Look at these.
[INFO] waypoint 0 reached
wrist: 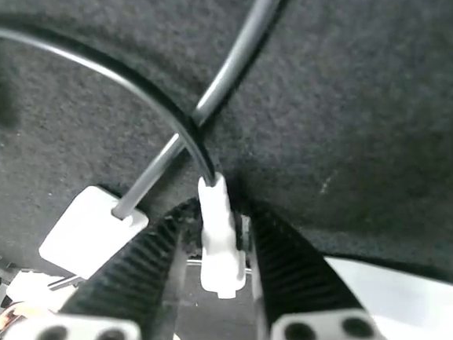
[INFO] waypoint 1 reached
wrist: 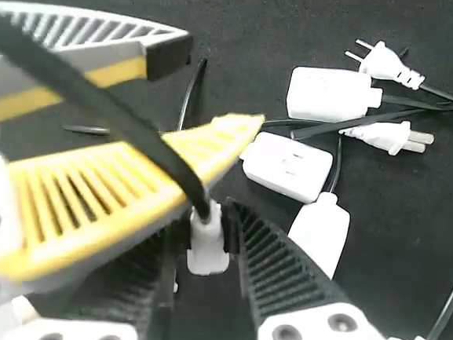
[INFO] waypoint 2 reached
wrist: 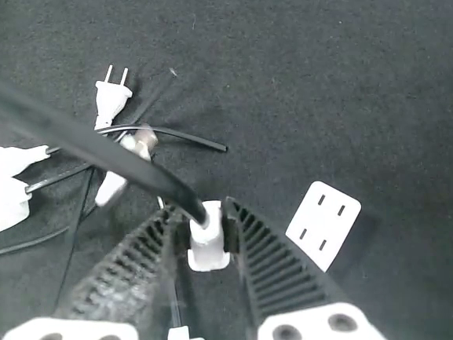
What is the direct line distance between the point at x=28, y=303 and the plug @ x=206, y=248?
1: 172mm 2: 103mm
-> 1: 172mm
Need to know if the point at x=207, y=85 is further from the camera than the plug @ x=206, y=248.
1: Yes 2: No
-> 1: Yes
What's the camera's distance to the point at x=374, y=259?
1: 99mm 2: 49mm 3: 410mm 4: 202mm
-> 4: 202mm
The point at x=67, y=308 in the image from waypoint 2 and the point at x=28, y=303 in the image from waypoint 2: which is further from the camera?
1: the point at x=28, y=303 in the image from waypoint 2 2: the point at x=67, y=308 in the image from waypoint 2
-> 1: the point at x=28, y=303 in the image from waypoint 2
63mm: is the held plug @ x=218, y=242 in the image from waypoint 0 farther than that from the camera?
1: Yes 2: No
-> 1: Yes
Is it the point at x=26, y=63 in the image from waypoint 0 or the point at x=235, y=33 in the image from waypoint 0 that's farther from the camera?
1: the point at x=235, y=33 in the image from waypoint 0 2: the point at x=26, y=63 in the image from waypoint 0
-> 2: the point at x=26, y=63 in the image from waypoint 0
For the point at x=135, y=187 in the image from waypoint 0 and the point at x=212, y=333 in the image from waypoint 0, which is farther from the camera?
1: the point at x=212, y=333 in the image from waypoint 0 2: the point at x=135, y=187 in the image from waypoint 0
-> 1: the point at x=212, y=333 in the image from waypoint 0
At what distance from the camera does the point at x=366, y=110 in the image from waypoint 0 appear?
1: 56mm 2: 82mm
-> 2: 82mm
